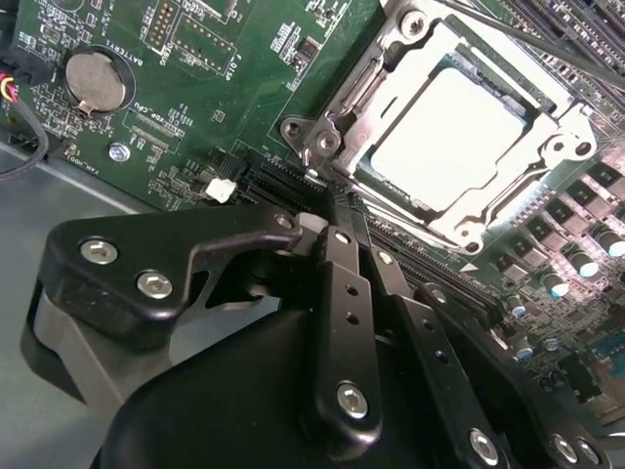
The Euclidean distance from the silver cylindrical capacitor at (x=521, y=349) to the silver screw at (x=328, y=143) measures 14.7 centimetres.
